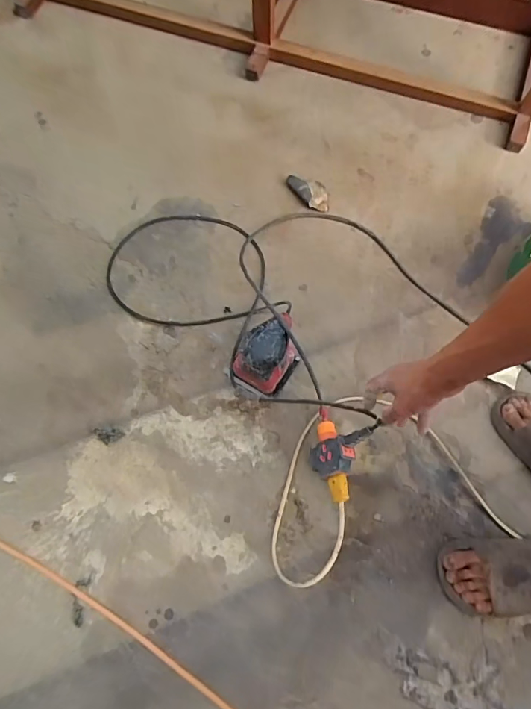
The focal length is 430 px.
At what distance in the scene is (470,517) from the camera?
29.03 inches

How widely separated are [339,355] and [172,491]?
15.47 inches

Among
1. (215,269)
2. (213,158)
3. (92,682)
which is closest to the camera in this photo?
(92,682)

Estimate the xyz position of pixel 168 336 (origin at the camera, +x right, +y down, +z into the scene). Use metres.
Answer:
(-0.190, -0.036, 0.840)

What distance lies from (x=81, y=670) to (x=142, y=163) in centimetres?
97.8

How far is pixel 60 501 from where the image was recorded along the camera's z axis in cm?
72.9

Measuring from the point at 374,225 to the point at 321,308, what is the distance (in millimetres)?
230

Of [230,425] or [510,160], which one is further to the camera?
[510,160]

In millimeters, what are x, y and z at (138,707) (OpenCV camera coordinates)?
(-188, 522, 632)

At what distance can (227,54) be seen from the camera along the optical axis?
108.0cm

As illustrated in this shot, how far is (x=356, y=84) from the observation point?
103.3 centimetres

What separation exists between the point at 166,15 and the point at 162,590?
4.328ft

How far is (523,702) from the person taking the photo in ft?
2.127

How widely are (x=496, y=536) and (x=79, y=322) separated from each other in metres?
0.850

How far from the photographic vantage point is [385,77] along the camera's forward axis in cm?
101.4

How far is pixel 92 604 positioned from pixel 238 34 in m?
1.271

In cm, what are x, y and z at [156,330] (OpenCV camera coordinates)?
(-21.4, -4.8, 84.4)

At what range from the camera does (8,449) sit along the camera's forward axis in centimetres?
74.7

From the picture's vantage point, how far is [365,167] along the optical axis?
0.971 m

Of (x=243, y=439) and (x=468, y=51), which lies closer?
(x=243, y=439)

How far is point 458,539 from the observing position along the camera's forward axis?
723 mm

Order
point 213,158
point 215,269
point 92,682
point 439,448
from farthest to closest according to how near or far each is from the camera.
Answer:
1. point 213,158
2. point 215,269
3. point 439,448
4. point 92,682
